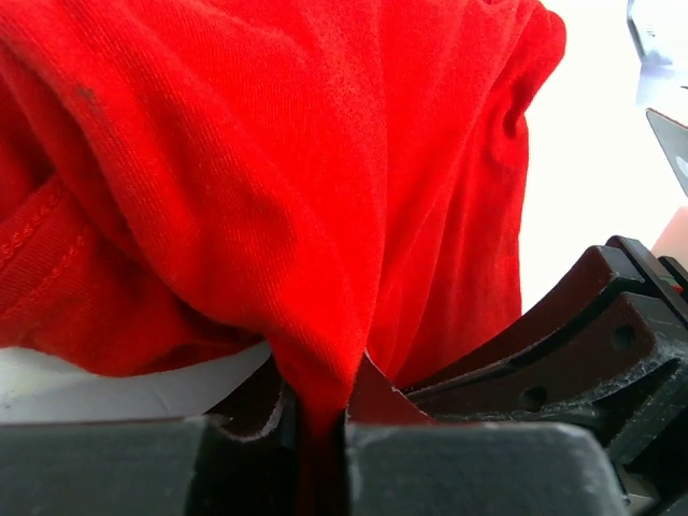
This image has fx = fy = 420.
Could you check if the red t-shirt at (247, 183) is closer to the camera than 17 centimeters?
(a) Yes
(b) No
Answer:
a
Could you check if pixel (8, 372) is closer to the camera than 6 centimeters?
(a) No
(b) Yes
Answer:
a
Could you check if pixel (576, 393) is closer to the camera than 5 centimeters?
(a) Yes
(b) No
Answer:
b
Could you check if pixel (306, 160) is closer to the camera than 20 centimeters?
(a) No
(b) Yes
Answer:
b
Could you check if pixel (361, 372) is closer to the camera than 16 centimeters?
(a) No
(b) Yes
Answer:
b
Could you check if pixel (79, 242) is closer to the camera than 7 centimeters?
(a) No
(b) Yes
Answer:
a
